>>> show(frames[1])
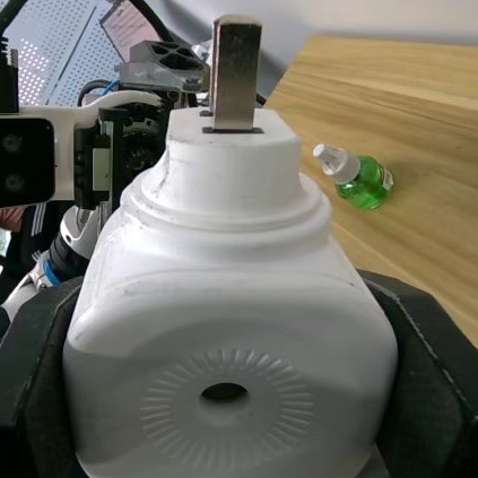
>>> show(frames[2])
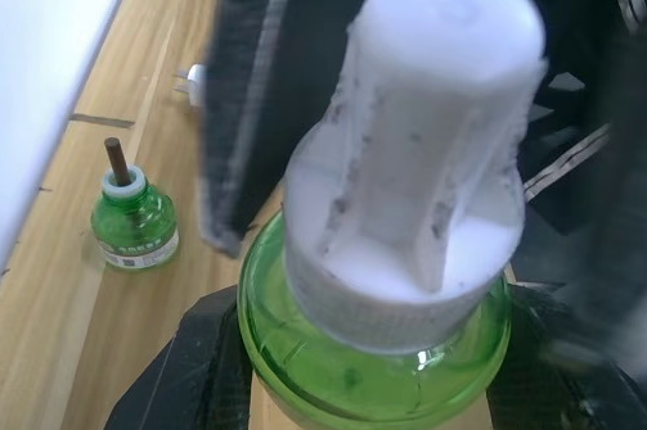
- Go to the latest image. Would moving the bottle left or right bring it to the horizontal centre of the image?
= right
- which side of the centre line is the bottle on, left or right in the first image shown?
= right
